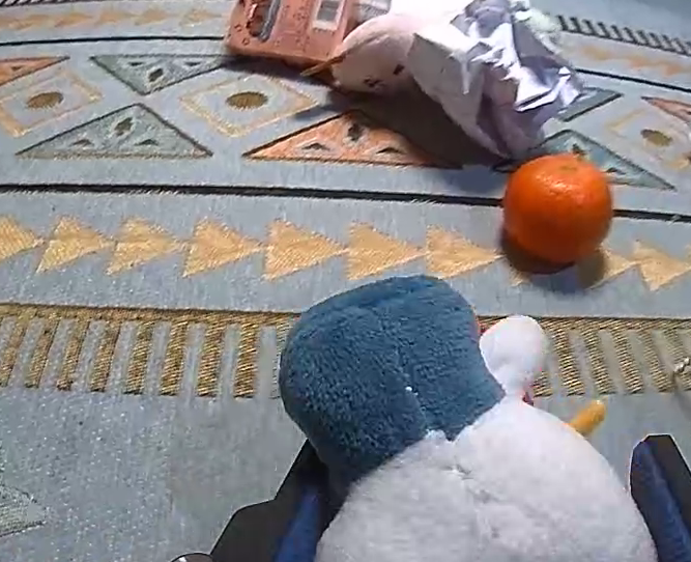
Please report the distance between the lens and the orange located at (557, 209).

19.8 cm

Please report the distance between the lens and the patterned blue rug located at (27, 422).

15.9 cm

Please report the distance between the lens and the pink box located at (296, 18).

28.2 cm

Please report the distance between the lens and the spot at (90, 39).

31.7 cm

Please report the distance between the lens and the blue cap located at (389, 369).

9.6 cm

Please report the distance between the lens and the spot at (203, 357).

17.9 cm

